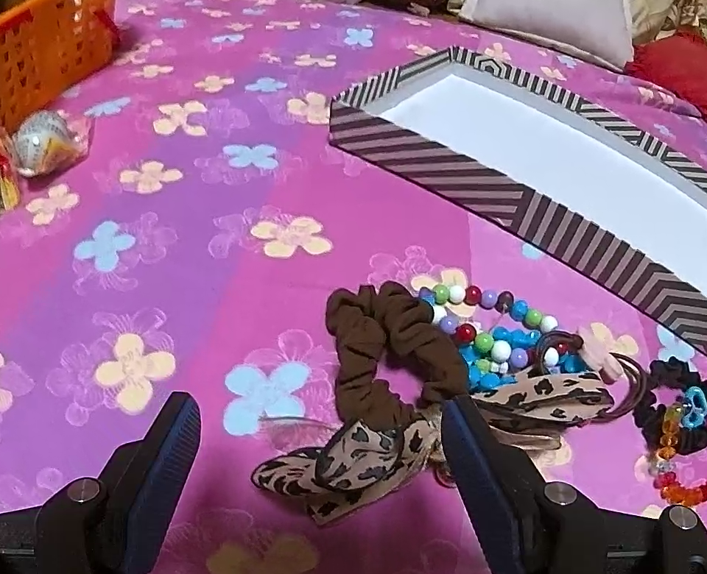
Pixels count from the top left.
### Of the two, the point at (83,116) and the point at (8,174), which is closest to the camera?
the point at (8,174)

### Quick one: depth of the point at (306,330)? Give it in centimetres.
21.3 centimeters

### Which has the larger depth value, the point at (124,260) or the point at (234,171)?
the point at (234,171)

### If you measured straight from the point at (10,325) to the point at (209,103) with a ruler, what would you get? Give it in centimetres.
23.1 centimeters

